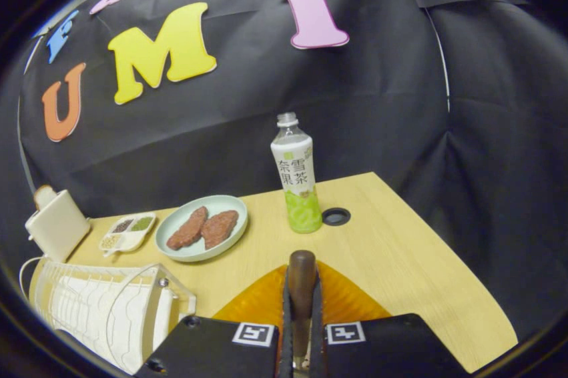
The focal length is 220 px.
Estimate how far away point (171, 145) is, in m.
0.50
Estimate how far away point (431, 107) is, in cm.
55.3
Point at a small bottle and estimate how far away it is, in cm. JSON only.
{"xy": [292, 147], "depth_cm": 27.2}
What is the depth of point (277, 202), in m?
0.46
